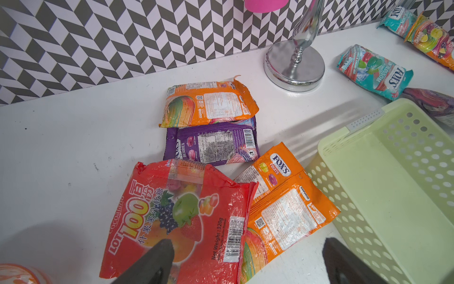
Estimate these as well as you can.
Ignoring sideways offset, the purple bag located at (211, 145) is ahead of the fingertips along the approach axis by 0.19 meters.
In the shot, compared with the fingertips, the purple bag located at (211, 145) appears higher.
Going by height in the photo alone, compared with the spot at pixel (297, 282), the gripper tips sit higher.
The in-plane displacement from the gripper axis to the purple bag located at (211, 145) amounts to 0.05 meters left and 0.03 meters down.
